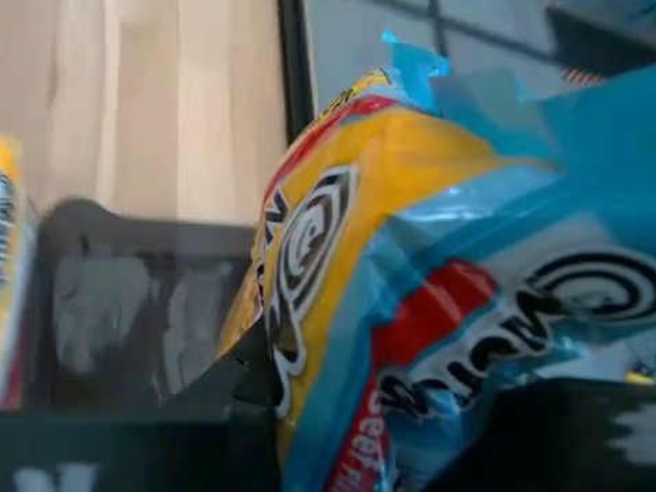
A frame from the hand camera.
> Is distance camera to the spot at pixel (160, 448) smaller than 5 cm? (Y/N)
Y
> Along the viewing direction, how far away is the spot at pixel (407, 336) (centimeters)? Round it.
roughly 6 cm
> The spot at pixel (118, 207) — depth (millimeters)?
roughly 304 mm
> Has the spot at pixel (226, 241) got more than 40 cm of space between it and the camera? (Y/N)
N
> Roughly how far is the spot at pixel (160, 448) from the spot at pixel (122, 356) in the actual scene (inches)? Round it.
roughly 11 in
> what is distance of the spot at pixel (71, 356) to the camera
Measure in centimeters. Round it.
roughly 26 cm
